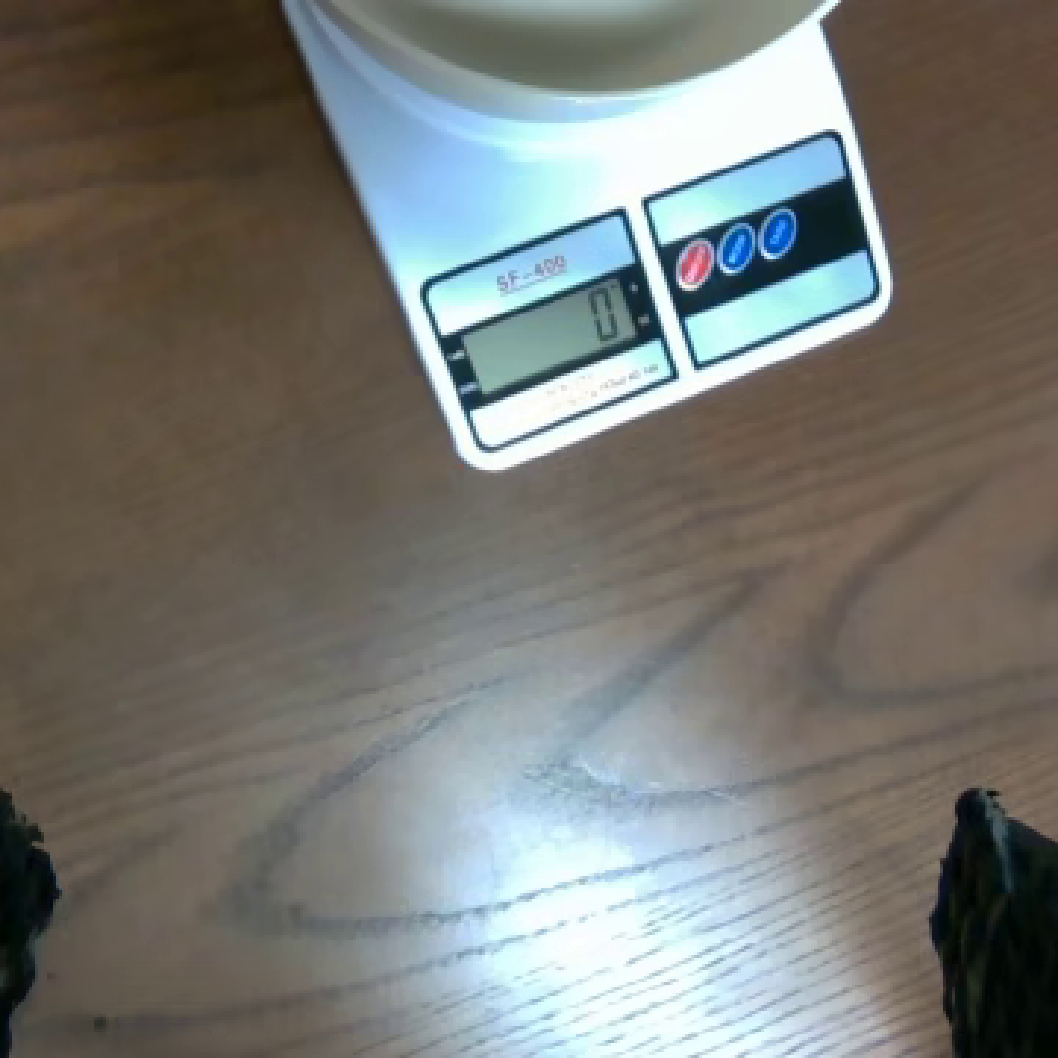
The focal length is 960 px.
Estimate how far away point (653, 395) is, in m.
0.30
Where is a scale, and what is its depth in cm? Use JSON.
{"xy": [633, 251], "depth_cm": 29.3}
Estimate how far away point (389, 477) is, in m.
0.31
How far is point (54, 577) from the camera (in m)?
0.30
